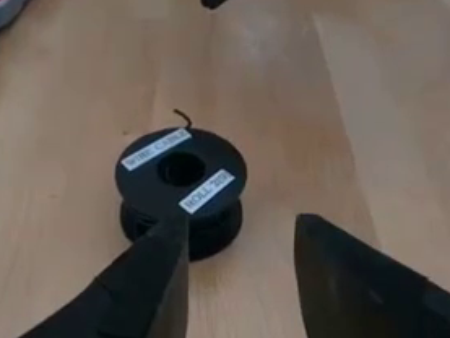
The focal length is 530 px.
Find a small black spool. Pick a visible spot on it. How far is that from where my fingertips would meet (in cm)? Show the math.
Where the fingertips would meet: pixel (242, 238), depth ≈ 11.0 cm
Small black spool: pixel (155, 184), depth ≈ 26.4 cm
Ahead = object depth - fingertip depth = 26.4 - 11.0 = 15.4 cm
Right of the fingertips ≈ -2.9 cm
Down from the fingertips ≈ 0.0 cm
Total distance = sqrt(ahead^2 + right^2 + down^2) = sqrt(15.4^2 + (-2.9)^2 + 0.0^2) = 15.7 cm
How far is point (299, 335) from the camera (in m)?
0.24
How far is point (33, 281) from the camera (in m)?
0.26
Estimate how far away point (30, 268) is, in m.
0.27
